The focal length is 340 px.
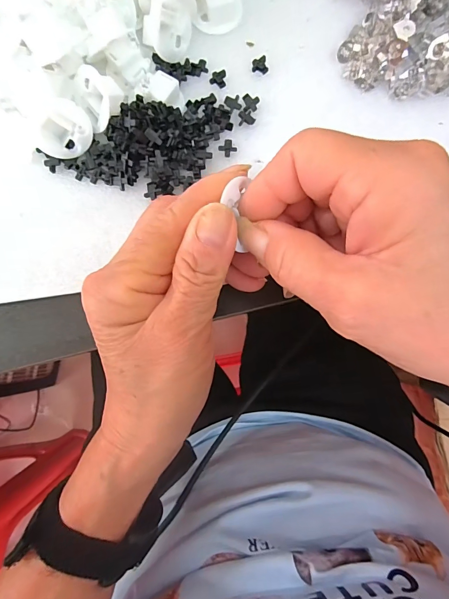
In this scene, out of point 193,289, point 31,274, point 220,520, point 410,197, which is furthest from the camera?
point 220,520

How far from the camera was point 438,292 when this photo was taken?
106mm

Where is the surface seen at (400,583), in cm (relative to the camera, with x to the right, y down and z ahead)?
(9.8, 15.8, 19.0)

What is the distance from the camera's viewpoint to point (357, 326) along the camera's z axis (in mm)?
116

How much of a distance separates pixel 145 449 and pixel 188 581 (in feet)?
0.454

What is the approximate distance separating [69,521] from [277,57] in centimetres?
28.0

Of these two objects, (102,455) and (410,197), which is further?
(102,455)

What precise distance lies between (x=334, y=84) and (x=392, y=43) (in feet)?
0.121

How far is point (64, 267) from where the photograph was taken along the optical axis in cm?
20.0

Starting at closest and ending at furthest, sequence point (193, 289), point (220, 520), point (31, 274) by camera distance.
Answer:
point (193, 289), point (31, 274), point (220, 520)

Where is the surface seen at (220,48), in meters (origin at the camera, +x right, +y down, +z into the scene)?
(-0.003, -0.157, 0.214)

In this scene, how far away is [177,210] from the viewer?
14.2 cm

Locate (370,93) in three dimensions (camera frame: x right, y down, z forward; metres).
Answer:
(0.089, -0.127, 0.210)

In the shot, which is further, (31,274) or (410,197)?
(31,274)

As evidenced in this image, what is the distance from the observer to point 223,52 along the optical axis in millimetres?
213

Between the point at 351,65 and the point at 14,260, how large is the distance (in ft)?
0.764

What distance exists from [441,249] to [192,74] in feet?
0.609

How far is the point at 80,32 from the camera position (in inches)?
7.57

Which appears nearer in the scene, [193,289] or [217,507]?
[193,289]

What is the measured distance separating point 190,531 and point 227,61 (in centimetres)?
32.0

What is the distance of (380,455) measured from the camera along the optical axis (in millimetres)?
298

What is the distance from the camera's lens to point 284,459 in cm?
27.9

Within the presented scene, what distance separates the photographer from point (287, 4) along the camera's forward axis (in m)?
0.217
